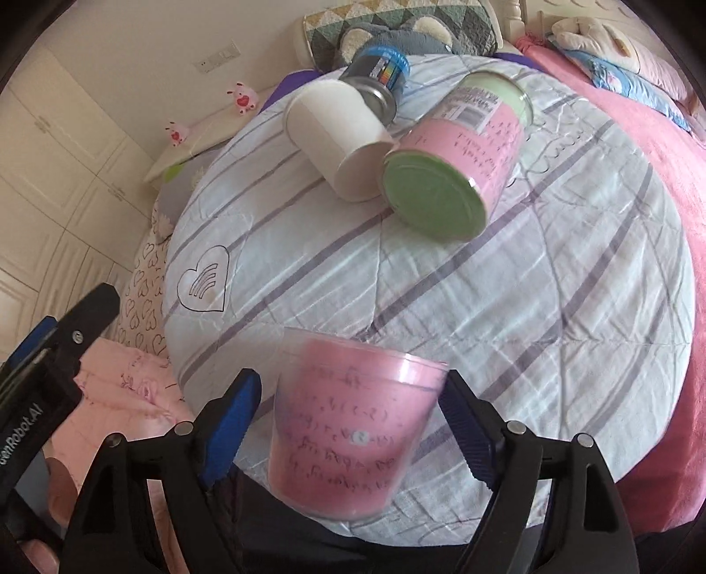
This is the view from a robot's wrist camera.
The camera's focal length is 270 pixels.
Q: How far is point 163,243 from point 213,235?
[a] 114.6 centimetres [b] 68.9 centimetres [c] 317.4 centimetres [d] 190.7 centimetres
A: a
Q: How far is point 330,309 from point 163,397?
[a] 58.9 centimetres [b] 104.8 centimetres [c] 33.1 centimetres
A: a
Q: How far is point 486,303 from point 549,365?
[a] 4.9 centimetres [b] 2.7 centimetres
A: a
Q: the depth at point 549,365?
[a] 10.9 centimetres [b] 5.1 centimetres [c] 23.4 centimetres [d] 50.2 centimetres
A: a
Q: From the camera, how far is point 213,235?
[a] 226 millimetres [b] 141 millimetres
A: a
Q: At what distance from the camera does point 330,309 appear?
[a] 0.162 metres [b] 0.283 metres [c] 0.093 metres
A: a
